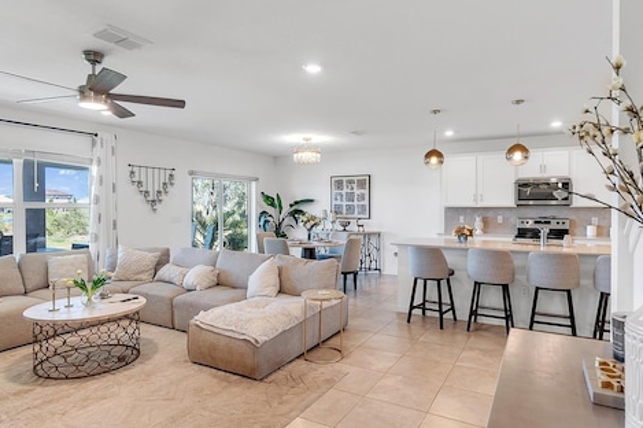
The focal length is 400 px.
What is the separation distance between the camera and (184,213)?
23.3 ft

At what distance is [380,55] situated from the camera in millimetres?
3256

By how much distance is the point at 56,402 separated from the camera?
2761 mm

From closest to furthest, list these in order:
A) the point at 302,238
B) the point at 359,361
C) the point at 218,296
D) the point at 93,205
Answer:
the point at 359,361
the point at 218,296
the point at 93,205
the point at 302,238

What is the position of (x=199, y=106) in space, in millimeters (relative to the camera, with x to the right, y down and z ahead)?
(-1465, -1285, 4830)

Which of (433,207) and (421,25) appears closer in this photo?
(421,25)

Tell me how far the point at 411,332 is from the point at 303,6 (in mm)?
3336

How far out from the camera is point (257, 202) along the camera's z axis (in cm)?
894

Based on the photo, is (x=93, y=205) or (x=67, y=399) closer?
(x=67, y=399)

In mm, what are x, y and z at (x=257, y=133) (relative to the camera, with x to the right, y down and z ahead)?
(-1047, -1296, 6531)

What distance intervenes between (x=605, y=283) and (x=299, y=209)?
632cm

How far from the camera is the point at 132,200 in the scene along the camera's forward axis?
6212 mm

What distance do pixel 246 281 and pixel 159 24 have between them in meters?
2.86

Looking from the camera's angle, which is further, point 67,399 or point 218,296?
point 218,296

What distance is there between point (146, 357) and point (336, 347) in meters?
1.78

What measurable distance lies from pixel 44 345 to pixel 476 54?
479 centimetres

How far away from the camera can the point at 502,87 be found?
4.06 m

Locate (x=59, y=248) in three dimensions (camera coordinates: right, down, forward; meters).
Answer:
(-3.60, 0.49, 5.44)

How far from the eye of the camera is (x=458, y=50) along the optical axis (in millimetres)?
3144

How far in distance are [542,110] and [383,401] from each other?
13.5ft

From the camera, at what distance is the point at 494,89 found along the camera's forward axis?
415 centimetres

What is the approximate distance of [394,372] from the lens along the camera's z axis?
10.7 ft

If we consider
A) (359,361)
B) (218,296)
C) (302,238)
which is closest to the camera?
(359,361)
